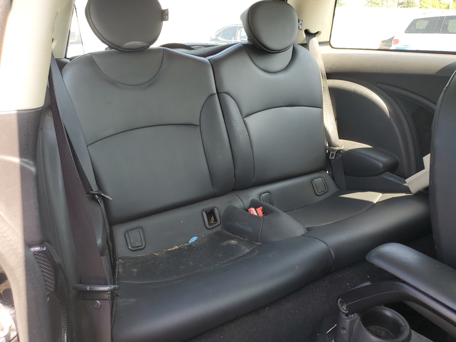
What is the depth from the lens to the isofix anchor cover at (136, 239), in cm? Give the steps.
Edges: (132, 229), (138, 249)
Real size parallel to the image plane ~ 6.9 cm
Size in the image = sqrt((138 - 132)**2 + (249 - 229)**2) = 21 px
Focal length ~ 340 px
Distance = focal length * real size / size in the image = 340 * 6.9 / 21 = 111.7 cm
